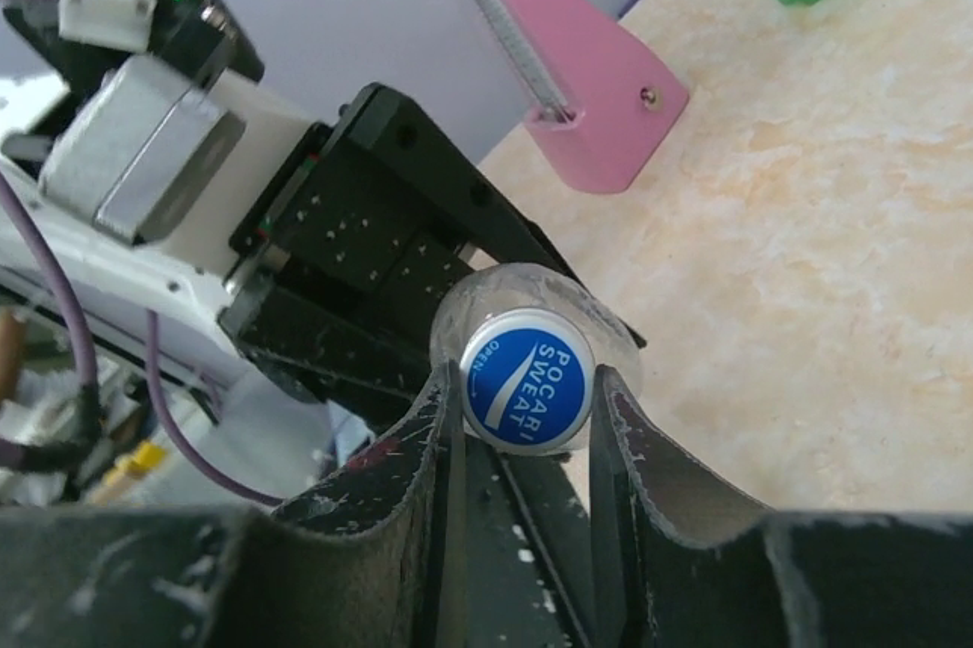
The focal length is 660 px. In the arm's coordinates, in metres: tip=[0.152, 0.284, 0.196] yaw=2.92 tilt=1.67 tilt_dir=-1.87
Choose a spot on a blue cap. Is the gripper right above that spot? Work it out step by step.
Blue cap: at (529, 357)
Going straight down, the gripper lands at: (537, 380)
Gap right in the image ≈ 0.008 m
Gap up in the image ≈ -0.006 m, after correcting for the viewing angle (in raw pixels, the point is above the landing spot)
Image right, in the arm's axes = (cos(yaw), sin(yaw)) = (cos(2.92), sin(2.92)) = (-0.976, 0.220)
Image up, in the arm's axes = (-sin(yaw), cos(yaw)) = (-0.220, -0.976)
Move = gap right · image right + gap up · image up = 0.008 · (-0.976, 0.220) + (-0.006) · (-0.220, -0.976) = (-0.006, 0.008) m
New position = tip + move = (0.152, 0.284) + (-0.006, 0.008) = (0.146, 0.292) m
Distance to move = √((-0.006)² + 0.008²) = 0.010 m
Lined up (within 0.02 m)? 0.010 < 0.02, so yes
